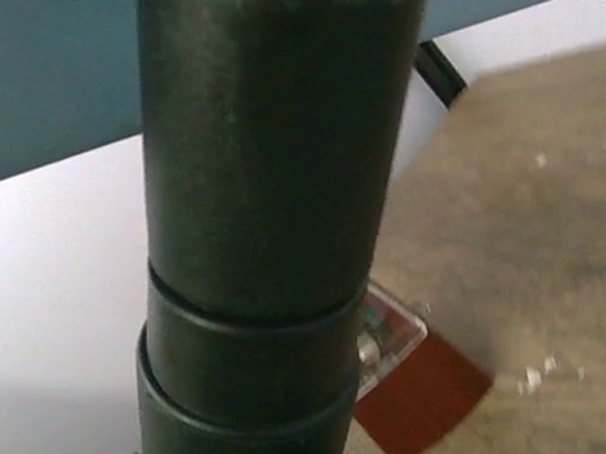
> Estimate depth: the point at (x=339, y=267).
About 2.5in
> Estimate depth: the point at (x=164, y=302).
About 2.6in
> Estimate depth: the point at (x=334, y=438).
About 2.9in
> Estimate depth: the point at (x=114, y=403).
About 28.9in
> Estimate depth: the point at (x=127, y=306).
About 29.0in
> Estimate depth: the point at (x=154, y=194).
About 2.4in
